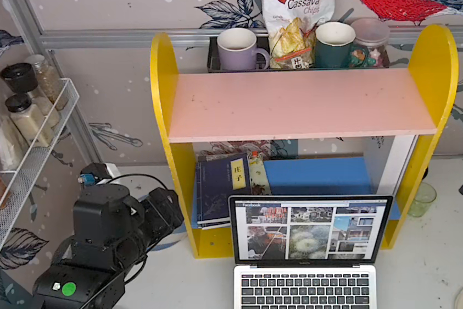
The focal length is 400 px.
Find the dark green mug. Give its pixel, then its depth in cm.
(333, 44), 80.9 cm
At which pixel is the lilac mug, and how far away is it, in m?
(238, 50), 0.824 m
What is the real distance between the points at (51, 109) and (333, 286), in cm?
70.4
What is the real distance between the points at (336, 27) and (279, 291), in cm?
57.9
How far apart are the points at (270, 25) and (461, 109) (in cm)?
66.5
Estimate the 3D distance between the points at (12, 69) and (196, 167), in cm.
42.9
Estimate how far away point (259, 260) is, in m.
0.85
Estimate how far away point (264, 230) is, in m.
0.78
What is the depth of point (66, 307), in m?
0.43
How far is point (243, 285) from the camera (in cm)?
85.4
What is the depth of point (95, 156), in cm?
122.3
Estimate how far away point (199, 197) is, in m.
0.94
